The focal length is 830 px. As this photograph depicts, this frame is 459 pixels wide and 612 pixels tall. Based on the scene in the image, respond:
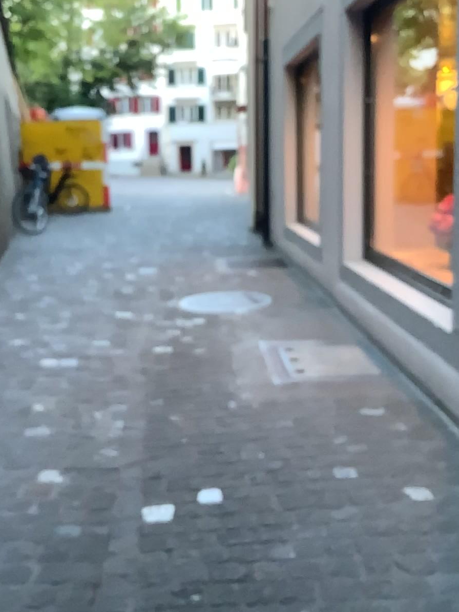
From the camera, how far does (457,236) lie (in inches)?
126

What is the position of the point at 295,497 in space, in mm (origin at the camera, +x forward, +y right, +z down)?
(2871, 222, 644)

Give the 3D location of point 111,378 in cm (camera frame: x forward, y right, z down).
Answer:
(432, -61, 37)

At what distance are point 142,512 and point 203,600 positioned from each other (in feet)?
1.89

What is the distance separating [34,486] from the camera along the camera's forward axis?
3.00 metres

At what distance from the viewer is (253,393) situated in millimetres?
4013

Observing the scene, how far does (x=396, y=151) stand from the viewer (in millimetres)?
4691

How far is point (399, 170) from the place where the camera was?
4.68 m

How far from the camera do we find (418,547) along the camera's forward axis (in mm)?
2509

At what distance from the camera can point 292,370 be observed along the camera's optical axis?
4359 mm

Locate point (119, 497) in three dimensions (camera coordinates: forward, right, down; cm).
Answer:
(292, -38, 67)

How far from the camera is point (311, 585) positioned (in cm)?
233

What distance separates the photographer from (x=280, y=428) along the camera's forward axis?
3533mm
